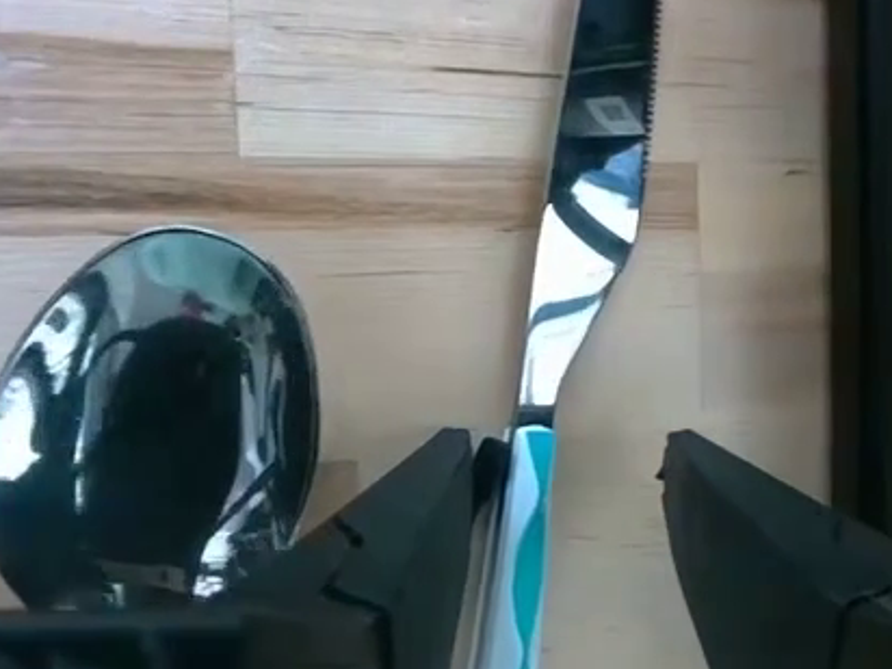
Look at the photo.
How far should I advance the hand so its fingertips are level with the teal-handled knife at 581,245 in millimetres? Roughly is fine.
12 millimeters
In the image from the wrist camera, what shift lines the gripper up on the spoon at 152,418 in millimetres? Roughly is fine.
54 millimeters to the left and 19 millimeters up
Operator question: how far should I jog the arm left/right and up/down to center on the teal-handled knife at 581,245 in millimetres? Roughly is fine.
1 millimeter to the left and 33 millimeters up
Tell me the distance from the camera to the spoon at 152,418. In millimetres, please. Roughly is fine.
84 millimeters
